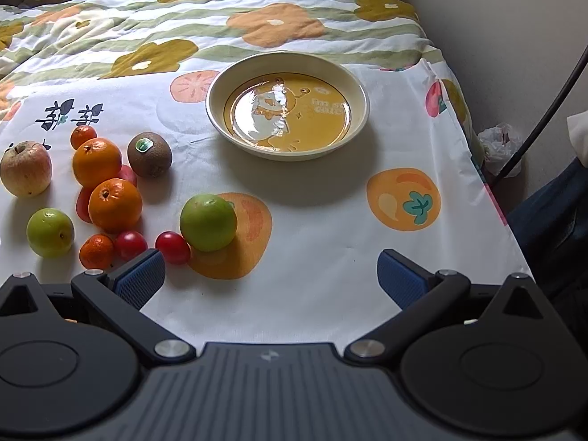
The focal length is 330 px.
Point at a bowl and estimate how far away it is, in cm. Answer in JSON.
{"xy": [242, 73], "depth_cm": 45.1}
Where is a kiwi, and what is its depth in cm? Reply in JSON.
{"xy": [148, 151], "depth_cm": 34.6}
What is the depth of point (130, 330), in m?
0.062
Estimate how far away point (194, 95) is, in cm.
45.9
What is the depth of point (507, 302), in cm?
6.4
